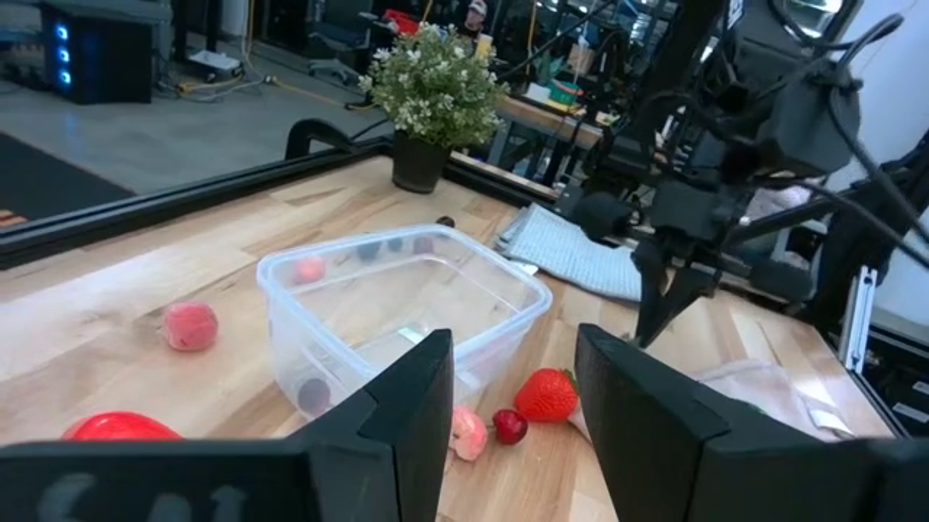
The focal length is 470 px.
To point right at the red pepper, I need to shift 15.6 centimeters left and 7.2 centimeters down.
The gap from the gripper tips to the pink berry seen at (x=192, y=325) is around 26.0 centimeters.
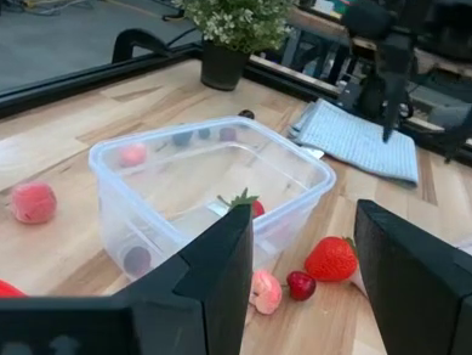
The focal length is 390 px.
The gap from the gripper tips to the pink berry seen at (x=34, y=201) is around 26.0 centimeters.
